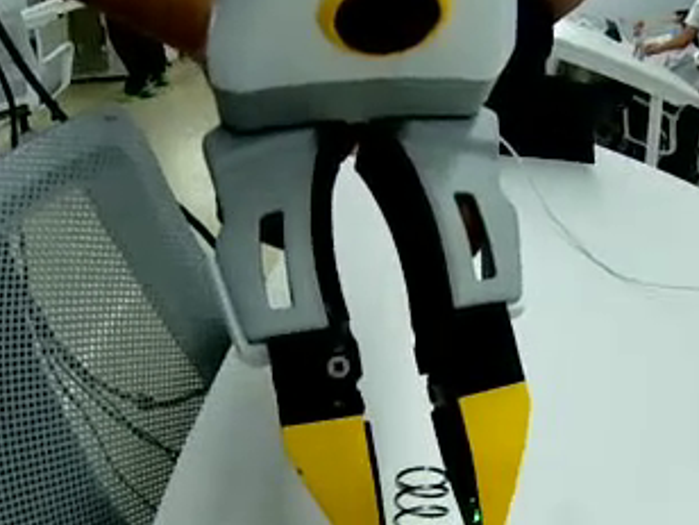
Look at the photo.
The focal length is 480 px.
[request] Need to know if the surface at (35,398) is further from the camera than the surface at (473,7). (Y/N)
[reply] Y
[request] From where this photo was taken, how far away is the surface at (307,173)? Tell me briefly.
[reply] Seen from the camera, the surface at (307,173) lies at a depth of 13.1 cm.
[request] Looking at this photo, what's the depth of the surface at (332,305)? Tell me briefly.
[reply] The range from the camera to the surface at (332,305) is 12.7 cm.
